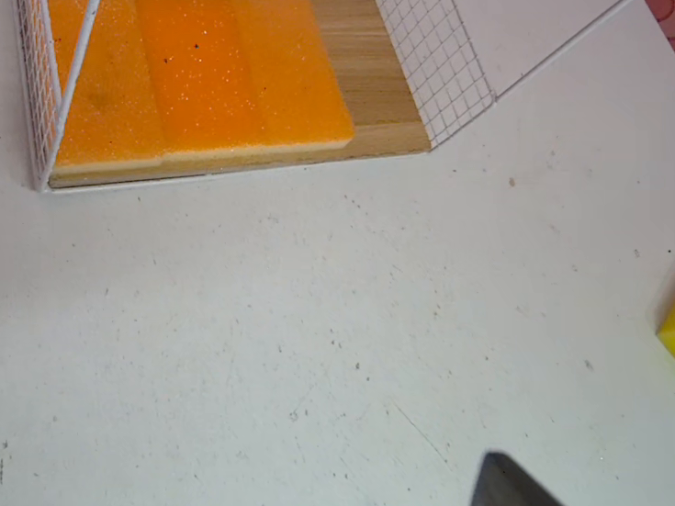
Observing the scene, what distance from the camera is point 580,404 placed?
0.505 m

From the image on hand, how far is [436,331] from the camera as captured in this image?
0.459 m

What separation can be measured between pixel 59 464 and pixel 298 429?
0.138 metres

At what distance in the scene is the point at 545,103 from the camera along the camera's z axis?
0.602 metres

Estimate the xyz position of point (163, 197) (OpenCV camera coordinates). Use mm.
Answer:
(-111, -32, 379)

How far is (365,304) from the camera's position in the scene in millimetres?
435

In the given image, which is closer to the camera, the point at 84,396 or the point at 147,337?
the point at 84,396

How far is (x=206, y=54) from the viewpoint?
0.386 metres

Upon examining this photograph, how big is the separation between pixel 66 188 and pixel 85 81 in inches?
2.41

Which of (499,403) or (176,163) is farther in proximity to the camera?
(499,403)

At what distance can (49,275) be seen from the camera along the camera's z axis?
0.329m

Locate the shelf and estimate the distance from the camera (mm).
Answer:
[343,3], 494 mm

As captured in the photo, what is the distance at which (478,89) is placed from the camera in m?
0.563

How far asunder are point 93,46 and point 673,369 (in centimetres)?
49.5

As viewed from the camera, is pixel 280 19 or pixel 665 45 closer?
pixel 280 19

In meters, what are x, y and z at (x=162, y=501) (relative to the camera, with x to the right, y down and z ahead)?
(-0.094, 0.120, 0.332)

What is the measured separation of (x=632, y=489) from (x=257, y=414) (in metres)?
0.279

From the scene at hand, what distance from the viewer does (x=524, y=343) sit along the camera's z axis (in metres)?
0.497
